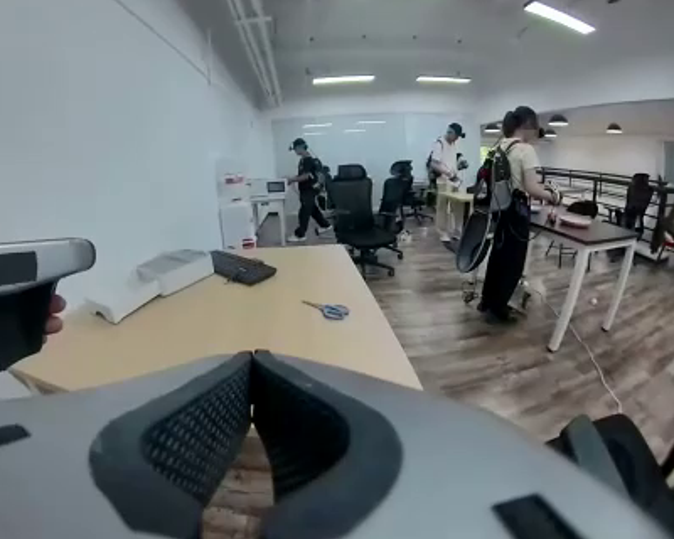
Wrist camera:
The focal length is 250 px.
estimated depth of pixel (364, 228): 273.7 centimetres
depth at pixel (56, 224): 47.8 centimetres
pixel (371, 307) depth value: 76.4 centimetres
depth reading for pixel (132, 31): 64.9 centimetres
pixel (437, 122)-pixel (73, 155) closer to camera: pixel (73, 155)
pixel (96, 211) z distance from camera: 66.3 centimetres
